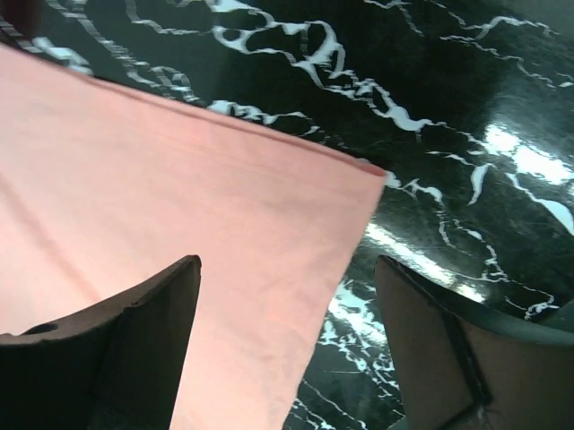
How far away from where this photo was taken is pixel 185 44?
0.212 metres

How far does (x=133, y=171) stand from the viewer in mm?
269

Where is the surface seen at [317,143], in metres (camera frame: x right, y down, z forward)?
(0.016, -0.044, 0.207)

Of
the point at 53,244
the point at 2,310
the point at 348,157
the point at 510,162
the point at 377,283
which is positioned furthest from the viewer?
the point at 2,310

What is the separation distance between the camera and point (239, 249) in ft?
0.857

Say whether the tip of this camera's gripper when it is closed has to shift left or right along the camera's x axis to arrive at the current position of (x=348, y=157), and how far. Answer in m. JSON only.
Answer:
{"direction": "right", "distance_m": 0.035}

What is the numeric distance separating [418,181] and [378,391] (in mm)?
171

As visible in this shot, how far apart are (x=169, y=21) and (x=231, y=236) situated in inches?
5.68

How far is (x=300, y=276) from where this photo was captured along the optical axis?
251mm

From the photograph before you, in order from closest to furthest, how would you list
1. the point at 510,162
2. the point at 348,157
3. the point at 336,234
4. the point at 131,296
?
1. the point at 131,296
2. the point at 510,162
3. the point at 348,157
4. the point at 336,234

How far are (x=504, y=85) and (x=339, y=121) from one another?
3.17 inches

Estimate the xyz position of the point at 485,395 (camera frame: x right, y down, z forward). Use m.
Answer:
(0.037, 0.034, 0.067)

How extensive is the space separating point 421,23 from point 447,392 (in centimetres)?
15.8

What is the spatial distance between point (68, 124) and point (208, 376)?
0.258 metres

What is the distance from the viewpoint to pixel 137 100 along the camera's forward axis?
0.242 meters

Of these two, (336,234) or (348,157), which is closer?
(348,157)

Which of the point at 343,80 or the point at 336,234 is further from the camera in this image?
the point at 336,234

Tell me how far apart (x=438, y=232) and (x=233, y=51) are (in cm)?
15.8

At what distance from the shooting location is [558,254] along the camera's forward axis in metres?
0.182

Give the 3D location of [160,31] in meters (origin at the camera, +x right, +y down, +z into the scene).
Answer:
(-0.081, -0.116, 0.215)

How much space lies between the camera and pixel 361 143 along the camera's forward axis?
0.197m

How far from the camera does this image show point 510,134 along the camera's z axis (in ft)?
0.553

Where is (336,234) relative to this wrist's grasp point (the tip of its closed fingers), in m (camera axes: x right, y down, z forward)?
(0.031, -0.009, 0.077)

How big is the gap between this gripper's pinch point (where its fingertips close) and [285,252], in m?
0.097

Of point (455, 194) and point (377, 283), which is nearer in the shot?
point (377, 283)

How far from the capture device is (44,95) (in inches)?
10.73

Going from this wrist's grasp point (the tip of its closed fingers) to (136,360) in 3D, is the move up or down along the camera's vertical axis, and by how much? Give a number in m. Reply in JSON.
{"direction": "down", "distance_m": 0.017}
